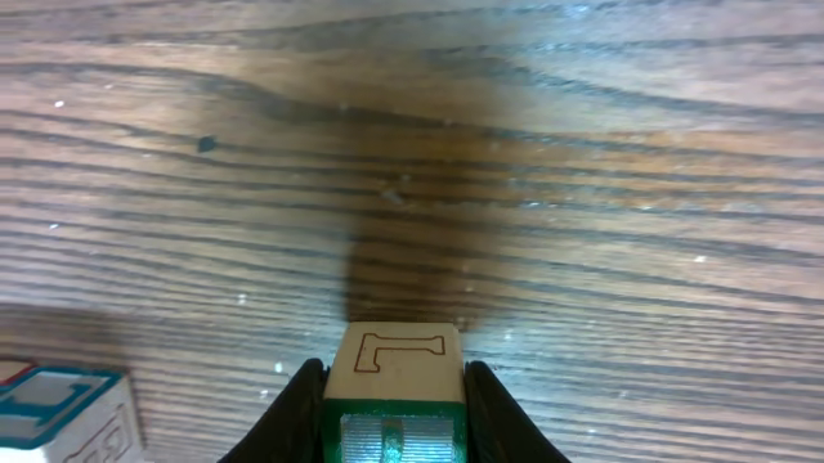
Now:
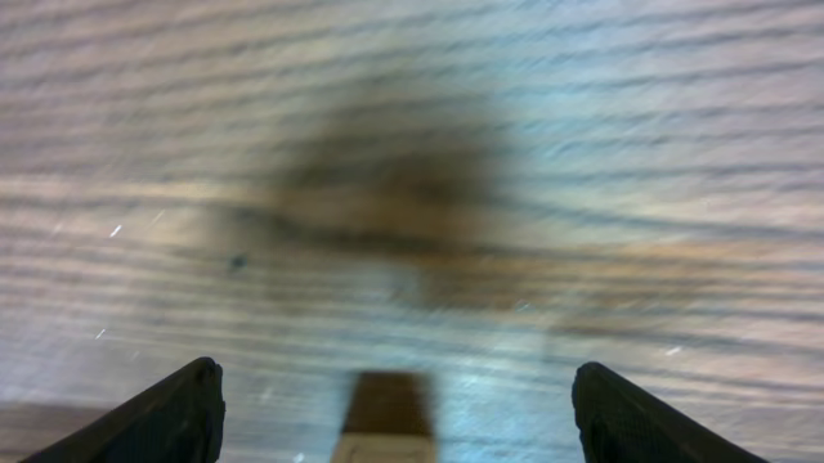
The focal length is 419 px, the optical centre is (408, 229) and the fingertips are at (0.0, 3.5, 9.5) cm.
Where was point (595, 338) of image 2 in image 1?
[613, 241]
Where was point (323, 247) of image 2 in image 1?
[306, 128]
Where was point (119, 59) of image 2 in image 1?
out of view
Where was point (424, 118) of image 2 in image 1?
out of view
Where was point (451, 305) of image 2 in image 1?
[452, 199]
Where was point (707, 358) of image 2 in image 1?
[734, 268]
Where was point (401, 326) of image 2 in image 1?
[394, 223]
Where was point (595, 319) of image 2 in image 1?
[616, 219]
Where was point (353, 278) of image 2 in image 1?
[340, 165]
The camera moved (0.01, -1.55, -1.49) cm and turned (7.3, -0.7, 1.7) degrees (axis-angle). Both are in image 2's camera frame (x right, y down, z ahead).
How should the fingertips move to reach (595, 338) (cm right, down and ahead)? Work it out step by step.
In image 1: (613, 241)
Lens distortion: small
Without the rotation = (613, 241) rotated by (-7.3, 0.7, -1.7) degrees = (623, 289)
Shift in y = 289 − 338 = -49 px
Pixels from centre = 289 − 229 = 60 px
Depth = (focal length × move down − pixels from centre × move ahead) ÷ shift = (419 × (-1.55) − 60 × (-1.49)) ÷ (-49) = (-649.45 − (-89.4)) ÷ (-49) = -560.05 ÷ (-49) = 11.4 cm
Right of the camera = (x − centre x) × depth ÷ focal length = (595 − 408) × 11.4 ÷ 419 = 5.1 cm
Down from the camera = (y − centre y) × depth ÷ focal length = (338 − 229) × 11.4 ÷ 419 = 3.0 cm
From the fingertips = (right, down, depth) − fingertips = (5.1, 3.0, 11.4) − (0.0, 3.5, 9.5) = (5.1, -0.5, 1.9) cm
Between the fingers? no
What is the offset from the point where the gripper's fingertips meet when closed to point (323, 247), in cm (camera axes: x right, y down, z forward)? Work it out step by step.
In image 1: (306, 128)
Lens distortion: small
Without the rotation = (306, 128) rotated by (-7.3, 0.7, -1.7) degrees = (311, 186)
Shift in y = 186 − 247 = -61 px
Pixels from centre = 186 − 229 = -43 px
Depth = (focal length × move down − pixels from centre × move ahead) ÷ shift = (419 × (-1.55) − (-43) × (-1.49)) ÷ (-61) = (-649.45 − 64.07) ÷ (-61) = -713.52 ÷ (-61) = 11.7 cm
Right of the camera = (x − centre x) × depth ÷ focal length = (323 − 408) × 11.7 ÷ 419 = -2.4 cm
Down from the camera = (y − centre y) × depth ÷ focal length = (247 − 229) × 11.7 ÷ 419 = 0.5 cm
From the fingertips = (right, down, depth) − fingertips = (-2.4, 0.5, 11.7) − (0.0, 3.5, 9.5) = (-2.4, -3.0, 2.2) cm
Between the fingers? no
